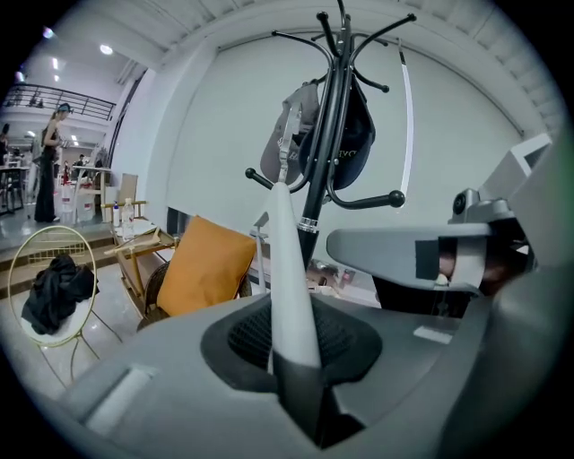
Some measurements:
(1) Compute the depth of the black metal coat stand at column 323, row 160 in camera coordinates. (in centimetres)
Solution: Approximately 22.4 centimetres.
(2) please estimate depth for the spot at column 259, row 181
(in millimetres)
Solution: Approximately 254 millimetres.
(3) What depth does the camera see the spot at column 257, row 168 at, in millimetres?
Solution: Approximately 757 millimetres.
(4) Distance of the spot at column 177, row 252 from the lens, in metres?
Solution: Approximately 0.542 metres.
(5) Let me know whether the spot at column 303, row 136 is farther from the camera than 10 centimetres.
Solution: Yep.
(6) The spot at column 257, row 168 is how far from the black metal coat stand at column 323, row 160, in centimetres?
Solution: Approximately 62.9 centimetres.
